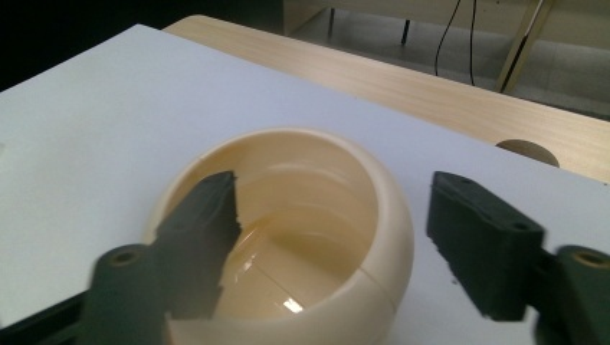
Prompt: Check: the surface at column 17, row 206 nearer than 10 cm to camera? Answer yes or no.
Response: no

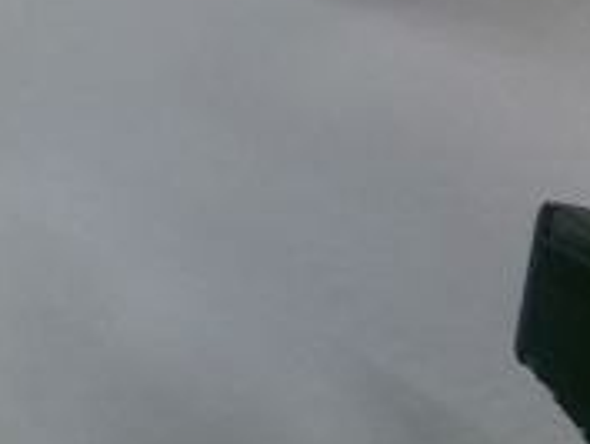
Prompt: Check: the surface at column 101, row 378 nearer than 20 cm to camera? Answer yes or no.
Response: yes

